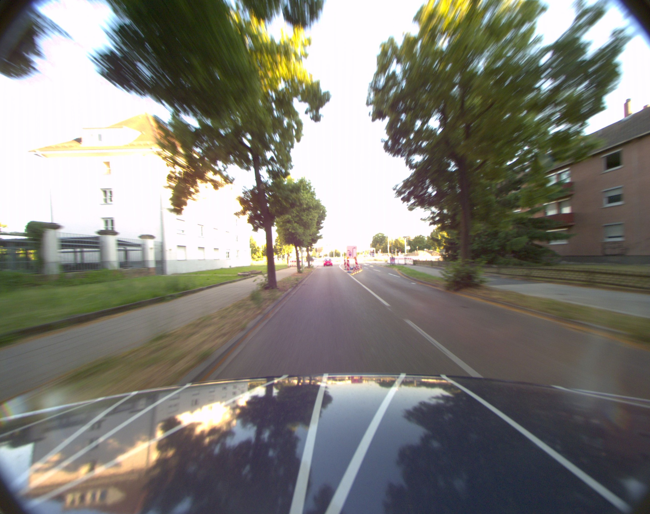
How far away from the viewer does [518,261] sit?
18581 mm

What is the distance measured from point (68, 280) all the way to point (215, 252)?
17820 mm

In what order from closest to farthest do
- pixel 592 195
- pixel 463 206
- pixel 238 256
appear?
1. pixel 463 206
2. pixel 592 195
3. pixel 238 256

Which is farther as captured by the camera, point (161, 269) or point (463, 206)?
point (161, 269)

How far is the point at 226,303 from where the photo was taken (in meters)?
8.43

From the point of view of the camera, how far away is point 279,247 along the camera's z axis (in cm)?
6843

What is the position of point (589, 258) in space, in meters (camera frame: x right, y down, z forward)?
(22.43, -0.07, 19.46)

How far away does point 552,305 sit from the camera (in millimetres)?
6465

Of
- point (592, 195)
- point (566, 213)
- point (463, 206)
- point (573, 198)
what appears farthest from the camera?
point (566, 213)

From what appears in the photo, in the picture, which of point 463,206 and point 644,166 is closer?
point 463,206

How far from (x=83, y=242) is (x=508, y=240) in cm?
3307

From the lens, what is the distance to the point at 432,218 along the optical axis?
11.1 metres

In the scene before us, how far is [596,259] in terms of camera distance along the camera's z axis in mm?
18983

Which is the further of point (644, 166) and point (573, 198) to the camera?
point (573, 198)

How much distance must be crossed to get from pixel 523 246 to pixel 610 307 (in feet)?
39.3

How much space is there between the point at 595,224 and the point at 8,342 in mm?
32092

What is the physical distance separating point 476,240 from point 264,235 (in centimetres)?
1840

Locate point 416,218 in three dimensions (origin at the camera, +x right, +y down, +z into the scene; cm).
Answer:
(462, -209, 1164)

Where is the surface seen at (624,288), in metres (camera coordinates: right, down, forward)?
(9.69, 0.93, 7.41)

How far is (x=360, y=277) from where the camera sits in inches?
695

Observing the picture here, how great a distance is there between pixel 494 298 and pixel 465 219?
10.6 ft

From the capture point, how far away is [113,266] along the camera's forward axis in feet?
52.1

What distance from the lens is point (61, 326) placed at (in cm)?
544
